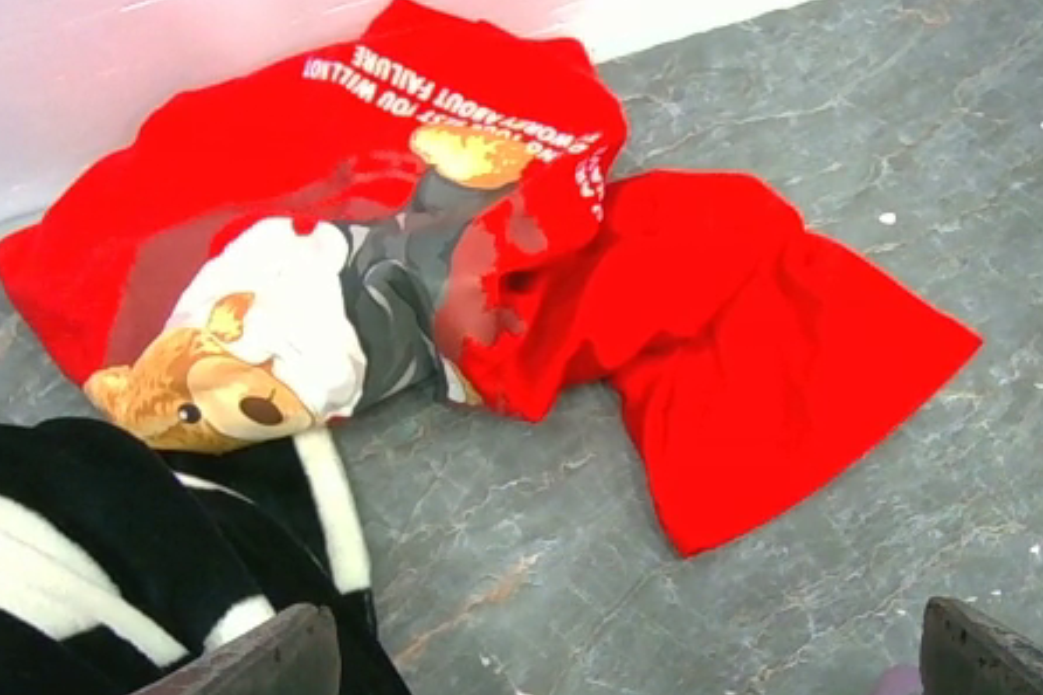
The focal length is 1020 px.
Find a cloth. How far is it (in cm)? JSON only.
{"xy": [405, 155], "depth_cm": 45.6}
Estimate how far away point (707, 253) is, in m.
0.463
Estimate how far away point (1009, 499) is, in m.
0.439
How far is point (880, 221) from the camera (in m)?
0.497
